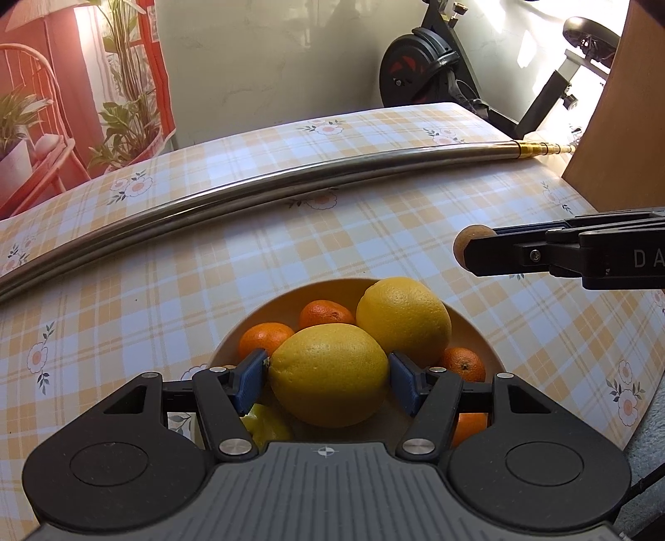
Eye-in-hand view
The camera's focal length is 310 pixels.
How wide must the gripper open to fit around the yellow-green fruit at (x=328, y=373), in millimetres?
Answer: Roughly 53 millimetres.
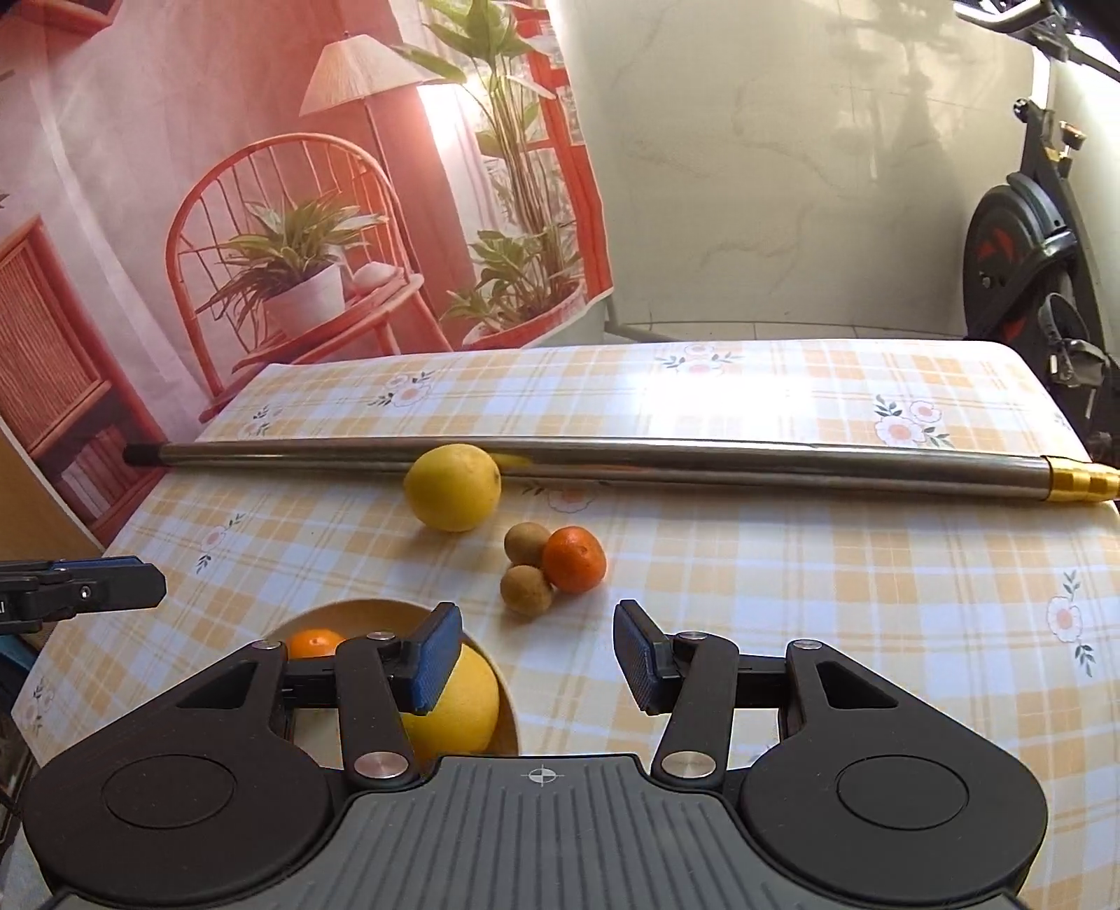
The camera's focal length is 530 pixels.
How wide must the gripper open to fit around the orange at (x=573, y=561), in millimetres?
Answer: Roughly 34 millimetres.
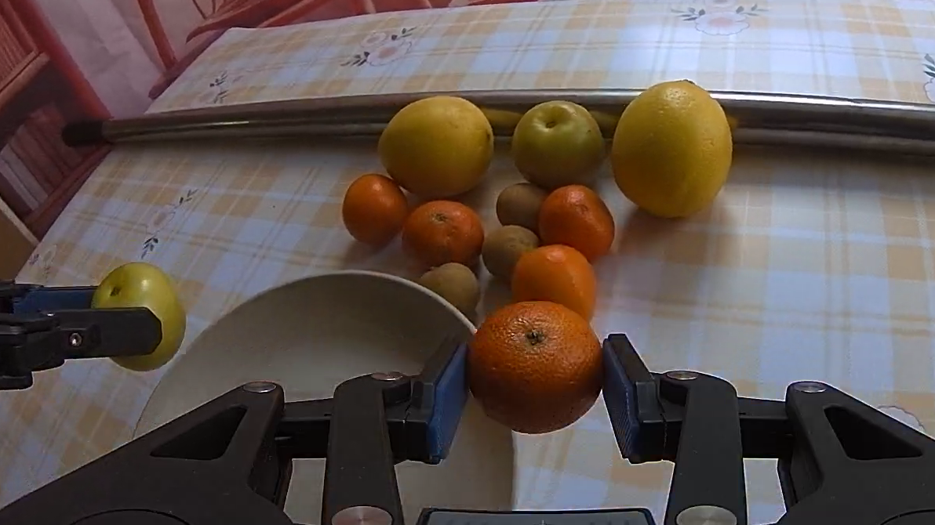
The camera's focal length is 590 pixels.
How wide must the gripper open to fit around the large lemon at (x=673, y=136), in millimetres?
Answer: Roughly 55 millimetres.
